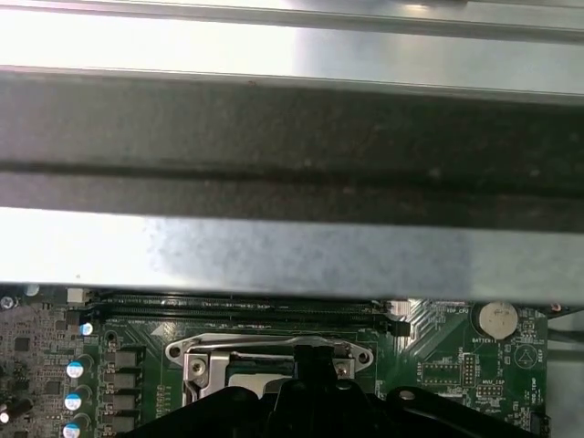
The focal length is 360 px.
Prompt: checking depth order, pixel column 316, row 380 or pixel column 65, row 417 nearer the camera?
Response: Pixel column 316, row 380.

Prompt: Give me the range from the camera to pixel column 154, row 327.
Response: ~0.178 meters.

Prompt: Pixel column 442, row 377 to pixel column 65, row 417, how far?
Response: ~0.188 meters.

